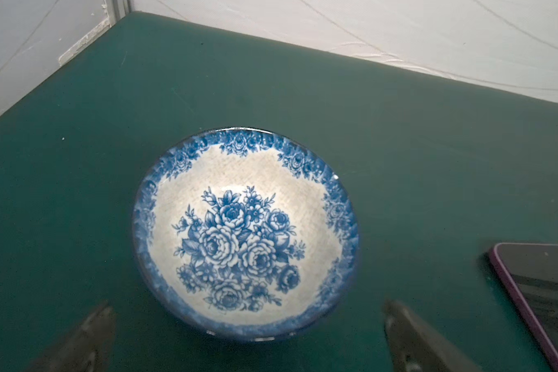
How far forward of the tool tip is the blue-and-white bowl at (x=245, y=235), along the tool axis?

Still 0.082 meters.

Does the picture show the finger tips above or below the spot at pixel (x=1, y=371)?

The finger tips appear above the spot at pixel (x=1, y=371) in the picture.

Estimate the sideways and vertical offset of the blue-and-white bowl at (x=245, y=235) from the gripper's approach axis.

You'd move 0.002 meters to the left and 0.036 meters down.

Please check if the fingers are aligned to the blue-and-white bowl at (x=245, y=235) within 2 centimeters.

Nope

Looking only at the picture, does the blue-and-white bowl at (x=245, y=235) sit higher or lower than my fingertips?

The blue-and-white bowl at (x=245, y=235) is higher in the picture.

